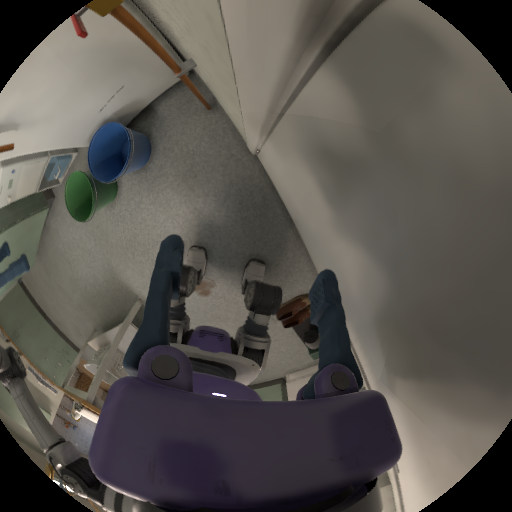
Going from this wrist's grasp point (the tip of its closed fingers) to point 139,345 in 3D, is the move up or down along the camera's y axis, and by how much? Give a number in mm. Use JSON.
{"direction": "down", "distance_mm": 22}

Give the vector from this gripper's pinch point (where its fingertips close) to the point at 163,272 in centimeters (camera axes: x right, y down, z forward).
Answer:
(-4.5, 0.0, -4.8)

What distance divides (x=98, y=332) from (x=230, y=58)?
2.484 metres

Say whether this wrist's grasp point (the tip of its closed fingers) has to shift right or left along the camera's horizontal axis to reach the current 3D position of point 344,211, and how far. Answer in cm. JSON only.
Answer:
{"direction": "right", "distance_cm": 7.4}

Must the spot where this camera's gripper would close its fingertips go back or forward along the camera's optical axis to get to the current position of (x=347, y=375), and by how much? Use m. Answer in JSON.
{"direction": "back", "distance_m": 0.079}

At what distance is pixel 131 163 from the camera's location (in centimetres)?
57.8

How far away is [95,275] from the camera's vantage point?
3.452ft

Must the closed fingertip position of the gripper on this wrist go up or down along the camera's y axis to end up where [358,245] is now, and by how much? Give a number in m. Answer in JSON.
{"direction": "up", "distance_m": 0.018}

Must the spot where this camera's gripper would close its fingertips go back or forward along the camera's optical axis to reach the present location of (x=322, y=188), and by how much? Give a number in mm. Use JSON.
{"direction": "forward", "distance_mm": 21}

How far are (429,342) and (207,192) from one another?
91.5 cm

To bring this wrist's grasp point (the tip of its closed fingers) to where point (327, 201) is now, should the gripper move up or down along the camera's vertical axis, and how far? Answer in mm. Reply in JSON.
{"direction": "up", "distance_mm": 62}

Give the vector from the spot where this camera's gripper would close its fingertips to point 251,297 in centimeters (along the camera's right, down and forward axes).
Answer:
(-1.4, 14.8, 54.6)

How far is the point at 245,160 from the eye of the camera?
0.768m

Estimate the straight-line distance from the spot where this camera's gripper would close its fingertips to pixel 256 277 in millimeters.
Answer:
858

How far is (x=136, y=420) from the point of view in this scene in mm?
21

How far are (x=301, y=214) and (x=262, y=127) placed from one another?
0.869ft

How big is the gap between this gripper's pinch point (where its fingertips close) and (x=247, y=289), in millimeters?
667

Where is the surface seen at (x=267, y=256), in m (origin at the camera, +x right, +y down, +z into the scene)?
(0.064, 0.003, 1.011)

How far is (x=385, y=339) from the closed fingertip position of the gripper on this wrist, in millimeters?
167

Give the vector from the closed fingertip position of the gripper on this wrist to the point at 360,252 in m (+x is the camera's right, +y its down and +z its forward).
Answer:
(0.093, -0.012, 0.004)
